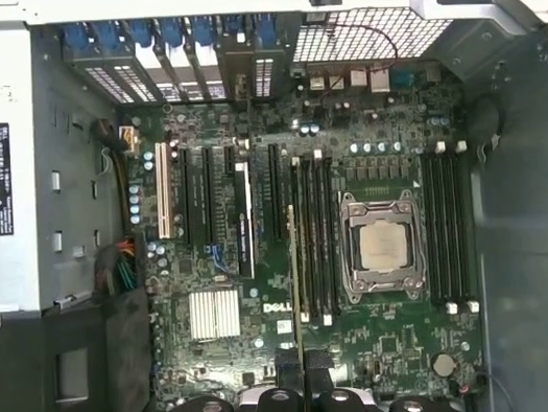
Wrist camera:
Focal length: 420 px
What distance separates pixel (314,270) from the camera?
About 38.1 cm.
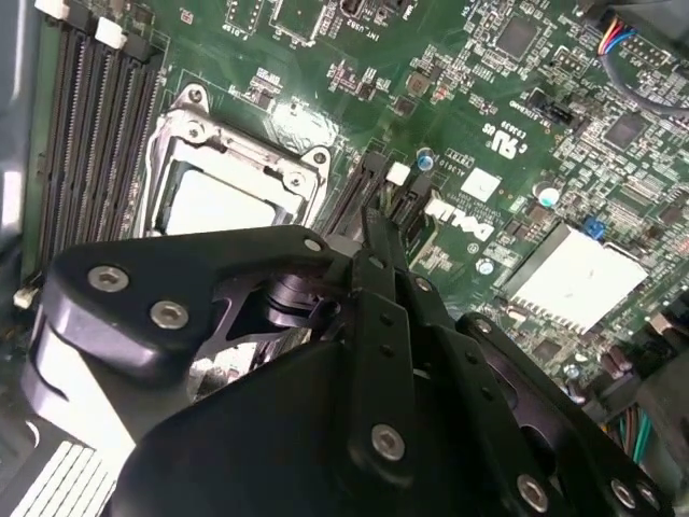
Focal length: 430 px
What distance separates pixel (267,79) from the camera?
About 16.7 cm.
